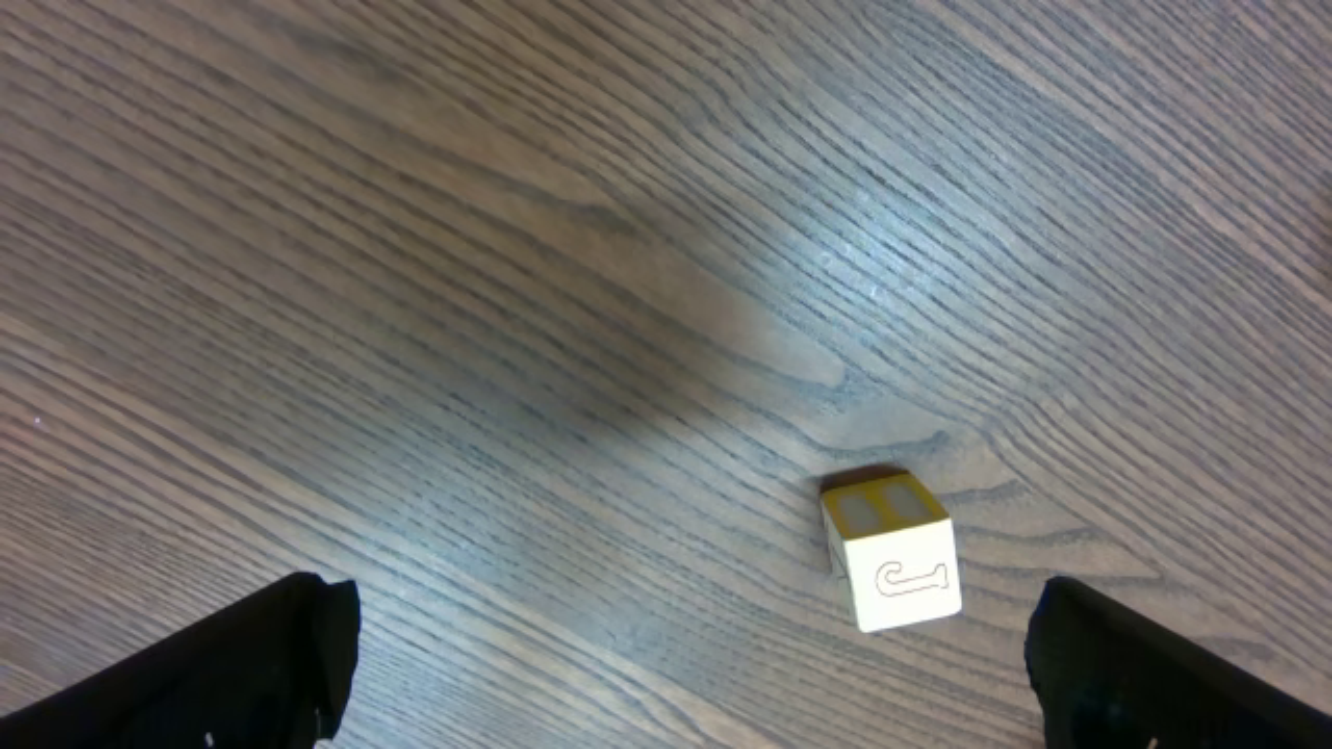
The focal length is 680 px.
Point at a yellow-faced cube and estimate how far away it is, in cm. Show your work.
Pixel: (885, 519)
Edge pixels: (878, 479), (909, 623)
Size in pixels = √((909 − 878)² + (623 − 479)²) = 147 px
Physical size ≈ 4.1 cm
Distance = focal length × physical size / size in pixels = 680 × 4.1 / 147 = 19.0 cm
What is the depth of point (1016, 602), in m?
0.22
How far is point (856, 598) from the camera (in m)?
0.18
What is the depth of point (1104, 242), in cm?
18.9
